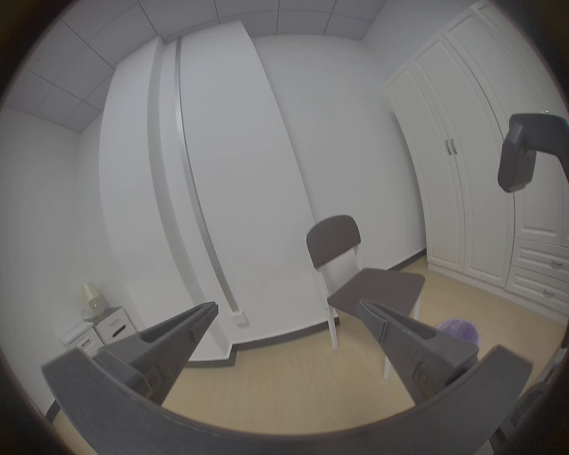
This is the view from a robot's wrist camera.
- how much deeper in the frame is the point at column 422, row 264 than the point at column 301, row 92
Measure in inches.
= 6.5
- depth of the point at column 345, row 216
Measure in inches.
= 32.4
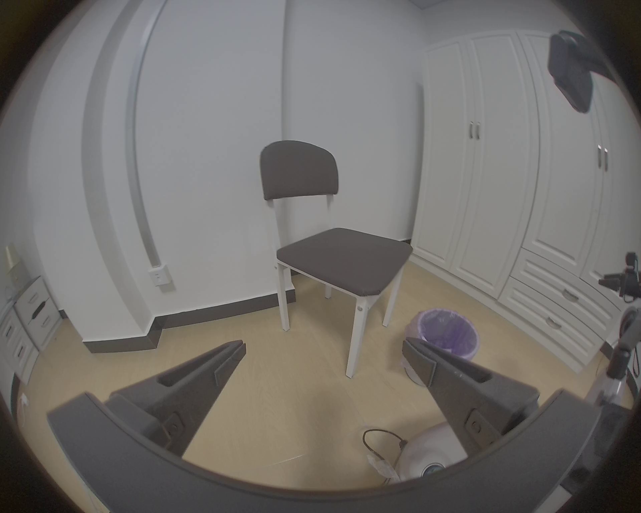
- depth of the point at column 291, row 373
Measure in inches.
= 23.1
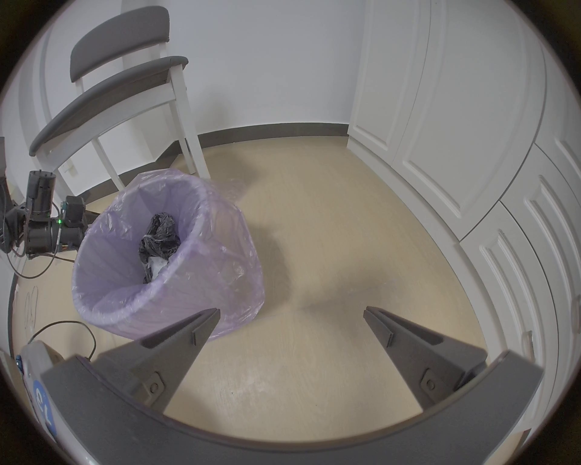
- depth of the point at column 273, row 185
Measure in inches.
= 23.1
